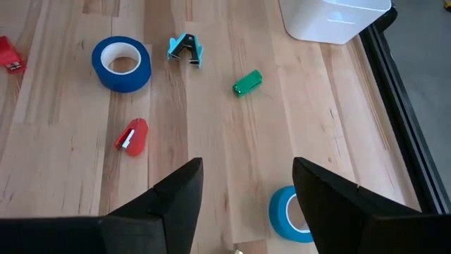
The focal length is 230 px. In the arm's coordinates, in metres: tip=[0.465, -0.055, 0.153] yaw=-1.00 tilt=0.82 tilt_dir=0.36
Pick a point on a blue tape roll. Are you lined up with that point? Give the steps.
Blue tape roll: at (116, 46)
Where the gripper would land, going straight down: (208, 203)
Error right in the image ≈ -0.120 m
Error up in the image ≈ 0.166 m
Image right, in the arm's axes = (cos(yaw), sin(yaw)) = (cos(-1.00), sin(-1.00)) = (0.540, -0.841)
Image up, in the arm's axes = (-sin(yaw), cos(yaw)) = (0.841, 0.540)
Move = error right × image right + error up × image up = -0.120 × (0.540, -0.841) + 0.166 × (0.841, 0.540) = (0.075, 0.191) m
Target = tip + move = (0.465, -0.055) + (0.075, 0.191) = (0.540, 0.136) m
Distance to move = √(0.075² + 0.191²) = 0.205 m
Lined up (within 0.02 m)? 0.205 ≥ 0.02, so no
